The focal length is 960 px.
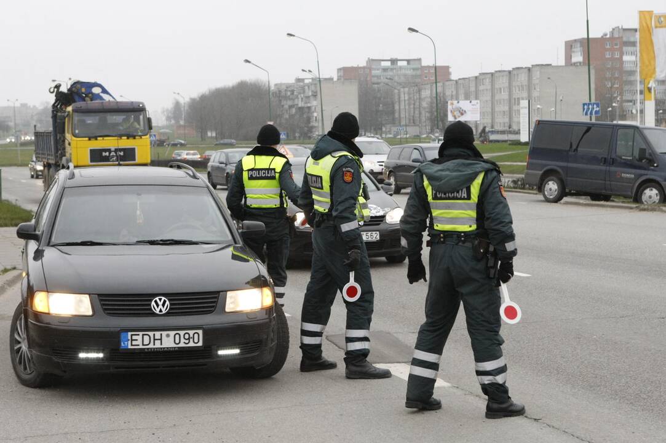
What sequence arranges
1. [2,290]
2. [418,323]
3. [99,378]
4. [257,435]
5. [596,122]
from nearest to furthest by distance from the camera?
[257,435], [99,378], [418,323], [2,290], [596,122]

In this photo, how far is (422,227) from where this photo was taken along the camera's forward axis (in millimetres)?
5691

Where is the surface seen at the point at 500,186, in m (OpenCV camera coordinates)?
(0.96, -0.20, 5.48)

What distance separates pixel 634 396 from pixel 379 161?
94.2ft

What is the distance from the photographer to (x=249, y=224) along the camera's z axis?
743 centimetres

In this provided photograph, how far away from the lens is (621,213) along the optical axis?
21.1 metres

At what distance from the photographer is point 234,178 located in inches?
345

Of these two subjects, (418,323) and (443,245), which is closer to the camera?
(443,245)

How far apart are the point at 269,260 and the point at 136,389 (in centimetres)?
245

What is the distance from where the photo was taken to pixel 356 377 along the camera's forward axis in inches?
259

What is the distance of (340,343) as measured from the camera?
7.98m

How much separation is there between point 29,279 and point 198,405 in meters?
1.38

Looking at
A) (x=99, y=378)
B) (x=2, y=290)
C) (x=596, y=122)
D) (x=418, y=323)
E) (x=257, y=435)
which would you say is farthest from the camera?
(x=596, y=122)

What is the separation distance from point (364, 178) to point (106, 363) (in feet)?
27.5

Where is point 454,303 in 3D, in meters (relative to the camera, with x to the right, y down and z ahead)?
(0.72, 0.48, 5.65)

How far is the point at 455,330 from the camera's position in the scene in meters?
8.49

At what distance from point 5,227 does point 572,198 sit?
49.8ft

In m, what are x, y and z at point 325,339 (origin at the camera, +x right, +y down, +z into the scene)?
(-0.06, 1.01, 8.14)

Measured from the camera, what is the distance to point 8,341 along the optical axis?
8.05 meters

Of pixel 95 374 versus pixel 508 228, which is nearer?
pixel 508 228

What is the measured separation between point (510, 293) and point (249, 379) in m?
4.89

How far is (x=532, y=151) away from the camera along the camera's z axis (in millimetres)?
25188

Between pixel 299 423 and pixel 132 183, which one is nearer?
pixel 299 423
